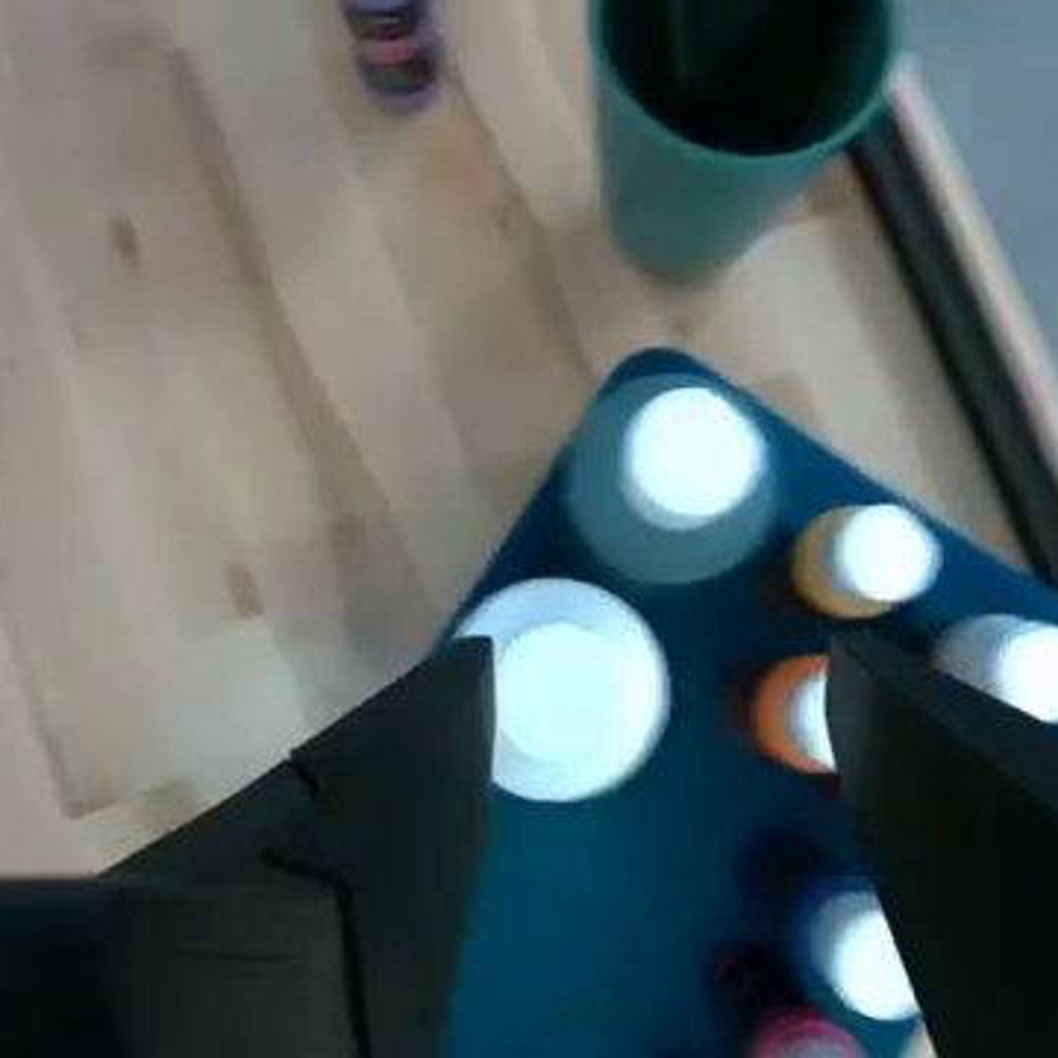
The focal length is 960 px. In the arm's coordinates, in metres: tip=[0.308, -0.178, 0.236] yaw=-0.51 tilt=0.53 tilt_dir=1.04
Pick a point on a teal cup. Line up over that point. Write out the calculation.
Teal cup: pixel (736, 77)
Where the gripper would land: (637, 692)
Error right in the picture ≈ 0.037 m
Error up in the picture ≈ 0.196 m
Picture right, in the arm's axes = (cos(yaw), sin(yaw)) = (cos(-0.51), sin(-0.51)) = (0.873, -0.488)
Picture up, in the arm's axes = (-sin(yaw), cos(yaw)) = (0.488, 0.873)
Move = error right × picture right + error up × picture up = 0.037 × (0.873, -0.488) + 0.196 × (0.488, 0.873) = (0.128, 0.153) m
Goal = tip + move = (0.308, -0.178) + (0.128, 0.153) = (0.436, -0.025) m
Distance to move = √(0.128² + 0.153²) = 0.199 m
Lined up to begin with (within 0.02 m)? 0.199 ≥ 0.02, so no
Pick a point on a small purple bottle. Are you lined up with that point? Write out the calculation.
Small purple bottle: pixel (409, 69)
Where the gripper would land: (637, 692)
Error right in the picture ≈ -0.075 m
Error up in the picture ≈ 0.225 m
Picture right, in the arm's axes = (cos(yaw), sin(yaw)) = (cos(-0.51), sin(-0.51)) = (0.873, -0.488)
Picture up, in the arm's axes = (-sin(yaw), cos(yaw)) = (0.488, 0.873)
Move = error right × picture right + error up × picture up = -0.075 × (0.873, -0.488) + 0.225 × (0.488, 0.873) = (0.044, 0.233) m
Goal = tip + move = (0.308, -0.178) + (0.044, 0.233) = (0.352, 0.055) m
Distance to move = √(0.044² + 0.233²) = 0.237 m
Lined up (within 0.02 m)? 0.237 ≥ 0.02, so no
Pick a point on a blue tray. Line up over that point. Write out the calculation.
Blue tray: pixel (612, 900)
Where the gripper would land: (637, 692)
Error right in the picture ≈ 0.002 m
Error up in the picture ≈ -0.072 m
Picture right, in the arm's axes = (cos(yaw), sin(yaw)) = (cos(-0.51), sin(-0.51)) = (0.873, -0.488)
Picture up, in the arm's axes = (-sin(yaw), cos(yaw)) = (0.488, 0.873)
Move = error right × picture right + error up × picture up = 0.002 × (0.873, -0.488) + (-0.072) × (0.488, 0.873) = (-0.033, -0.064) m
Goal = tip + move = (0.308, -0.178) + (-0.033, -0.064) = (0.275, -0.242) m
Distance to move = √((-0.033)² + (-0.064)²) = 0.072 m
Lined up to begin with (within 0.02 m)? 0.072 ≥ 0.02, so no
